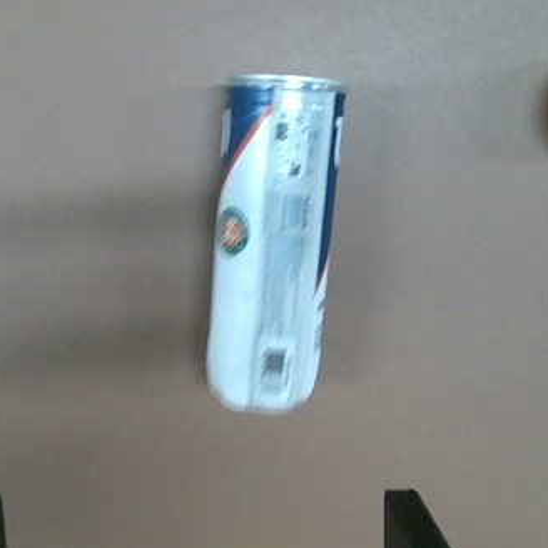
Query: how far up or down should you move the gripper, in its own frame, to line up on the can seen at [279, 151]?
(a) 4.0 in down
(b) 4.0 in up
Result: b
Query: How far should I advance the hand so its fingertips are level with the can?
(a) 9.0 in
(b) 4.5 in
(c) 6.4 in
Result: a
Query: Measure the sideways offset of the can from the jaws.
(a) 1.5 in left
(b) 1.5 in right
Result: b
